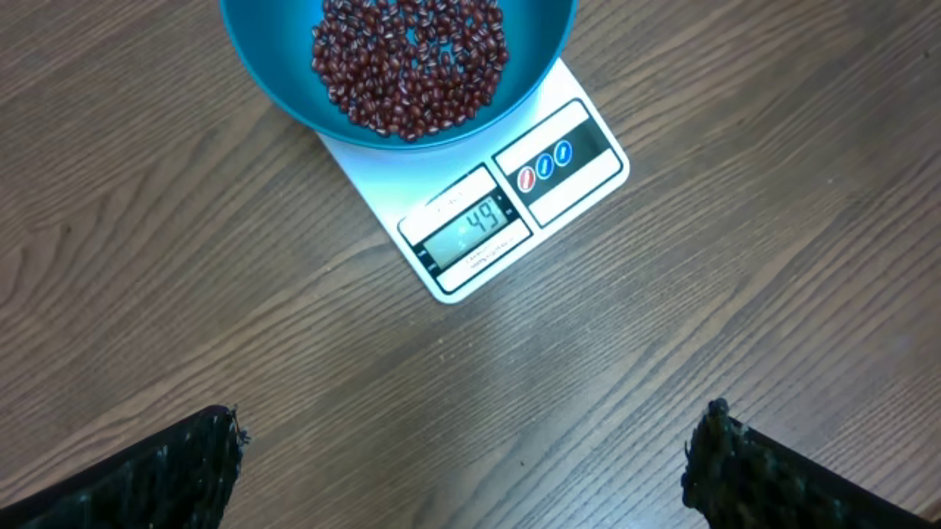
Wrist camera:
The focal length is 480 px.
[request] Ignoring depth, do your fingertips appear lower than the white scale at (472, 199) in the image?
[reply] Yes.
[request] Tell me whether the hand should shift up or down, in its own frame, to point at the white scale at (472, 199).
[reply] Down.
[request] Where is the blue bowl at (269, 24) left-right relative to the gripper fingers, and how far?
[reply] 10.7 centimetres to the left.
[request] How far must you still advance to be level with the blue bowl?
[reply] Roughly 20.9 centimetres.
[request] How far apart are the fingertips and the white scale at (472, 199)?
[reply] Roughly 21.8 centimetres.
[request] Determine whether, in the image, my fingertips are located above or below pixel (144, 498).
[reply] Above.
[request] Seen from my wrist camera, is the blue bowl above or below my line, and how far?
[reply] 7.7 centimetres up.
